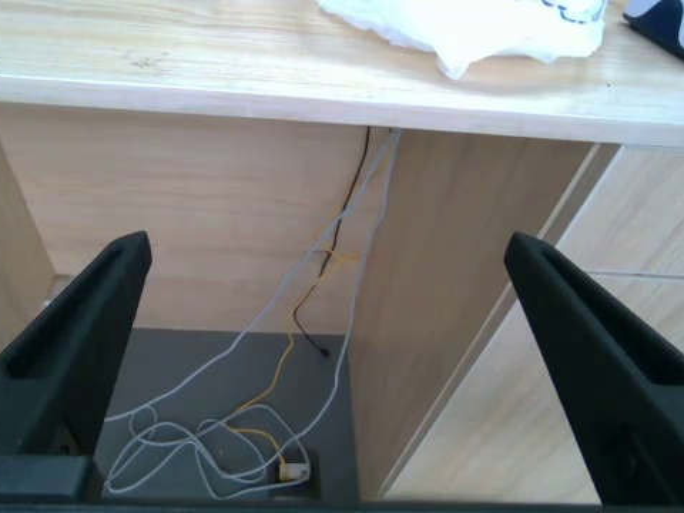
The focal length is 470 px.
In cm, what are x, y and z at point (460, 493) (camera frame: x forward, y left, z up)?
(86.8, -21.0, -42.6)

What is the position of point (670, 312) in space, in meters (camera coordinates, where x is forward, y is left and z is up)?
(0.489, -0.314, -0.055)

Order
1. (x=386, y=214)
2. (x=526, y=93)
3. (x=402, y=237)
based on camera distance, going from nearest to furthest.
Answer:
(x=526, y=93) → (x=402, y=237) → (x=386, y=214)

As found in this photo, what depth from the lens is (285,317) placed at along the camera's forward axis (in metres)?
1.244

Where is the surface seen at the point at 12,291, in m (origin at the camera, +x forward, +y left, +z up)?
(0.889, 0.662, -0.070)

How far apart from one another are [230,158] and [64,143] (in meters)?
0.309

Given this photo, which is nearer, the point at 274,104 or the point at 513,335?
the point at 274,104

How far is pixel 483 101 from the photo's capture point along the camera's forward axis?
1.061 ft

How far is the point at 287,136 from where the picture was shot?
878mm

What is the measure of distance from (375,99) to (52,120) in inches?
30.11

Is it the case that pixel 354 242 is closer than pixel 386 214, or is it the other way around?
pixel 386 214

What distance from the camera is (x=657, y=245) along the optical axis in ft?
1.371

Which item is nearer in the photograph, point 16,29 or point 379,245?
point 16,29

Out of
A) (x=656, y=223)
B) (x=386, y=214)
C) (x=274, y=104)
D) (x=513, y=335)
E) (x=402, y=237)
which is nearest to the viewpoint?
(x=274, y=104)

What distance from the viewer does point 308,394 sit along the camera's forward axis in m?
1.176

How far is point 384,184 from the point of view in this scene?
93.9 cm

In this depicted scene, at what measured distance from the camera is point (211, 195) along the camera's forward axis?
955 mm

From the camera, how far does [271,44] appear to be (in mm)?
353

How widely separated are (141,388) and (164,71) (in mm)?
1022

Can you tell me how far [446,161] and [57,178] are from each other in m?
0.747

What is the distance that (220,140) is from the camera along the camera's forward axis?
34.21 inches

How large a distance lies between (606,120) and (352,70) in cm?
17.1

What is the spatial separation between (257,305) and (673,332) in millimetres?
885
